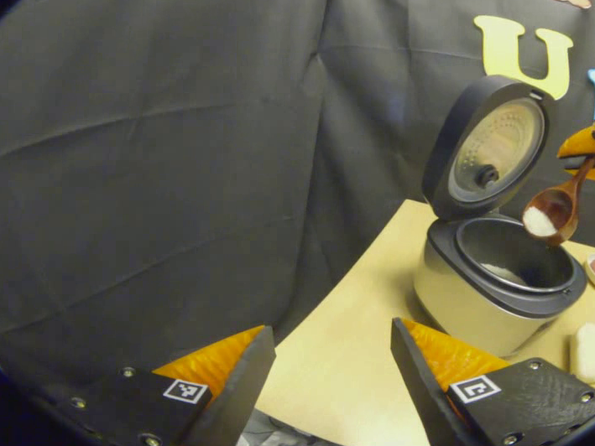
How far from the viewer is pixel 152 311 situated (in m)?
0.65

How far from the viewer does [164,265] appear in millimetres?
651

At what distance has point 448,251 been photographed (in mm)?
334

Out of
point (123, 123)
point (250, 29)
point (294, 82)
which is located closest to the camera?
point (123, 123)

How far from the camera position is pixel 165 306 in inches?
26.90

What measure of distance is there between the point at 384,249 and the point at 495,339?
36.9cm

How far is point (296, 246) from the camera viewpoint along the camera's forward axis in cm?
100.3

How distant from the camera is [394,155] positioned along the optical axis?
0.86 m

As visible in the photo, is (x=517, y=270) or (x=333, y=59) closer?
(x=517, y=270)

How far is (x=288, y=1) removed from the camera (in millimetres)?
575

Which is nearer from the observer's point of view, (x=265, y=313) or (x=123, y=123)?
(x=123, y=123)

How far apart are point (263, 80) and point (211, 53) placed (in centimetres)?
18.7

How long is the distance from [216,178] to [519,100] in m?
0.69

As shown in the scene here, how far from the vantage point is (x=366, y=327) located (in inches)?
15.64

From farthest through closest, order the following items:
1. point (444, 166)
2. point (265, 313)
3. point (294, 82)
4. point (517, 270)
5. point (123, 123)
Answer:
point (265, 313) > point (294, 82) > point (123, 123) > point (517, 270) > point (444, 166)

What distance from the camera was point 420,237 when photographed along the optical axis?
2.079ft

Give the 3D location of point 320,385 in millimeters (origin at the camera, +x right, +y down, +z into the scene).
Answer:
(23, 252, 303)

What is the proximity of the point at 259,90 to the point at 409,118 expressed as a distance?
1.618ft

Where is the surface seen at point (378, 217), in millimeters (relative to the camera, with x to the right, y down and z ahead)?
(309, -21, 1001)

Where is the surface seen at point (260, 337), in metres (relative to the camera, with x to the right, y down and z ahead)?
(-0.022, 0.072, 0.135)

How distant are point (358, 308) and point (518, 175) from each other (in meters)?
0.40
